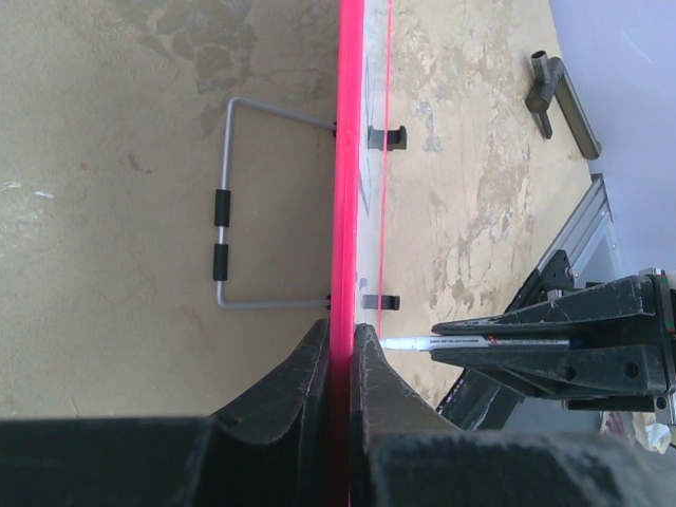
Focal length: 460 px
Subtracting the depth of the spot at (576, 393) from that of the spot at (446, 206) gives 0.248 meters.
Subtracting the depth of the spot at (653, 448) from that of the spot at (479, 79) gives -0.312 meters.
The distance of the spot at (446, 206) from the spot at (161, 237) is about 0.307 meters.
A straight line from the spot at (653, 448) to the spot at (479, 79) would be 0.810 meters long.
